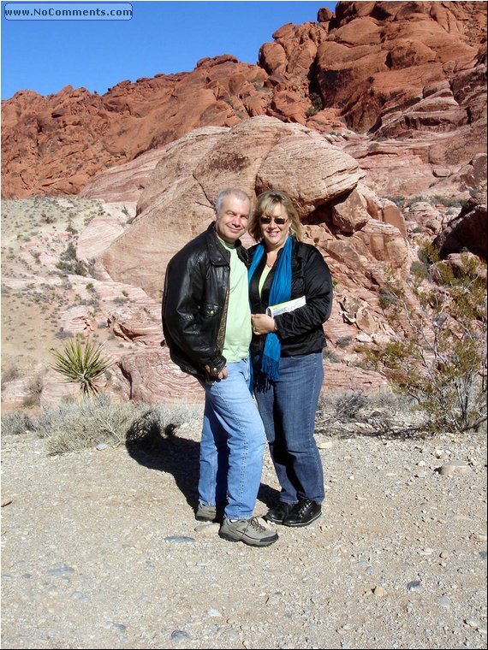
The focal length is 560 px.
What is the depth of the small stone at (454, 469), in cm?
434.0
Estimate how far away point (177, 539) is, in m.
3.590
